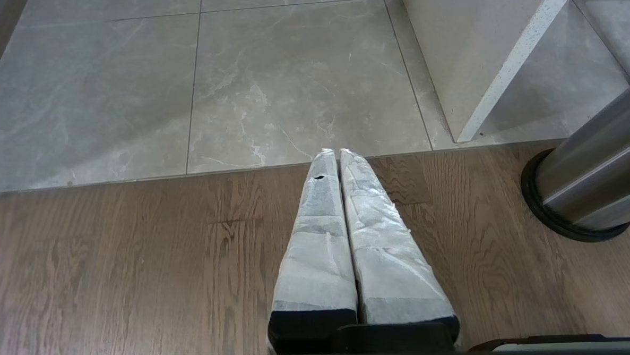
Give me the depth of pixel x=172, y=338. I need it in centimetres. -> 65.7
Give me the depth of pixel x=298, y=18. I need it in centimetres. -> 110.7
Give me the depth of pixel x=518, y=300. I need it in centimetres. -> 69.5
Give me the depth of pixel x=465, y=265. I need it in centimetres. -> 72.7
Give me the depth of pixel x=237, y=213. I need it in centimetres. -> 78.1
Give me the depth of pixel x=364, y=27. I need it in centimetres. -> 108.6
